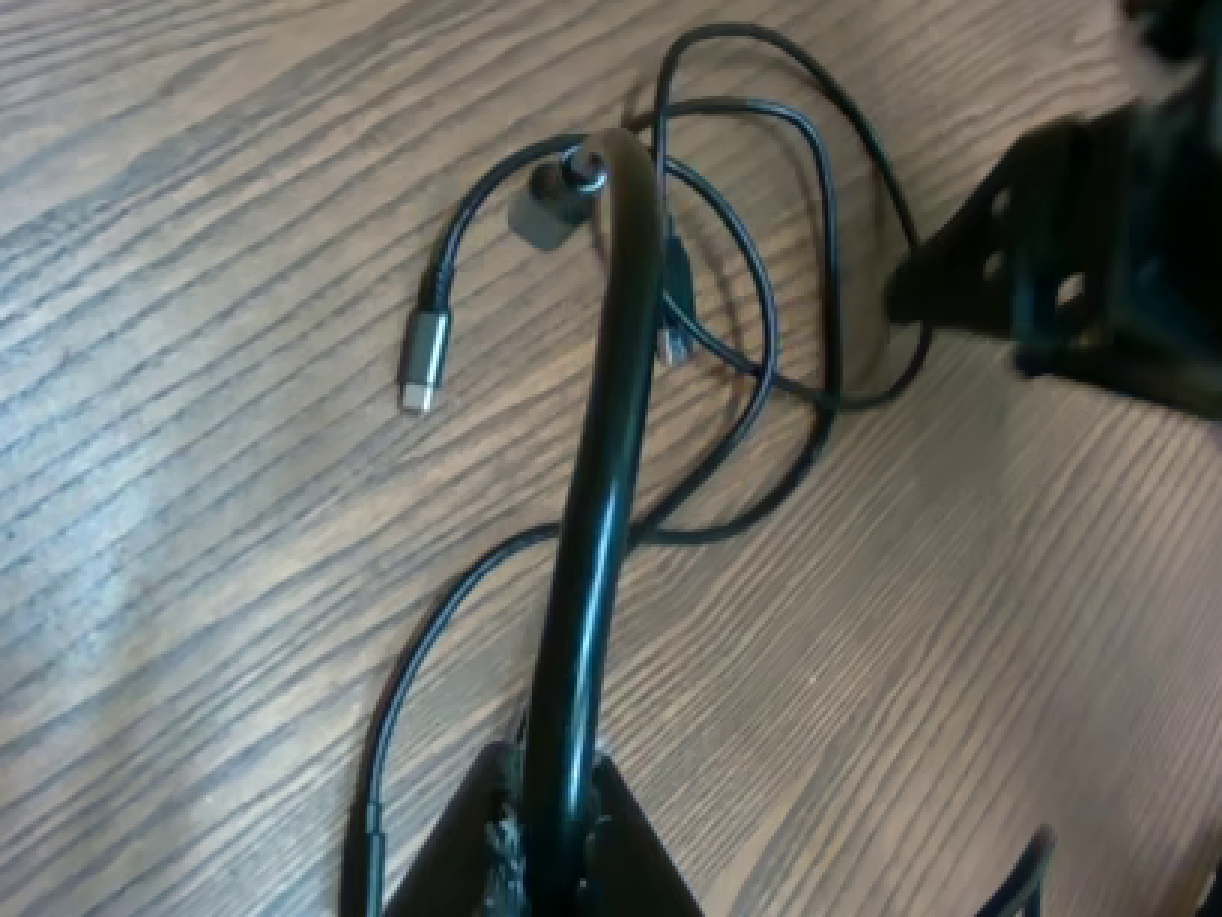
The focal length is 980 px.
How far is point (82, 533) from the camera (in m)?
0.225
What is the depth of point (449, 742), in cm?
26.4
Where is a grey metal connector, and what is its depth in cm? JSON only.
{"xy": [425, 347], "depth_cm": 27.5}
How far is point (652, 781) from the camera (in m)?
0.297
